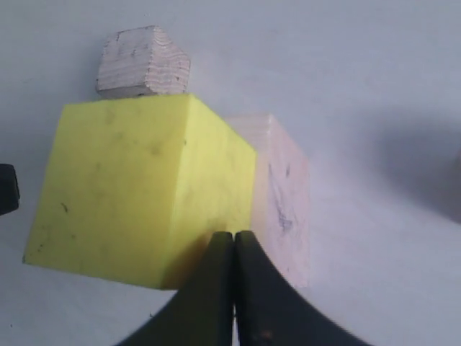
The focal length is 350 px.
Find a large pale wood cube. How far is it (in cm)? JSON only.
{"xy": [281, 194], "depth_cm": 17.6}
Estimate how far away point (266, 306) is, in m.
0.073
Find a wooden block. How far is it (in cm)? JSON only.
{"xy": [142, 63], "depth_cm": 26.1}
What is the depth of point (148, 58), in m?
0.261
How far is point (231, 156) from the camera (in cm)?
14.0
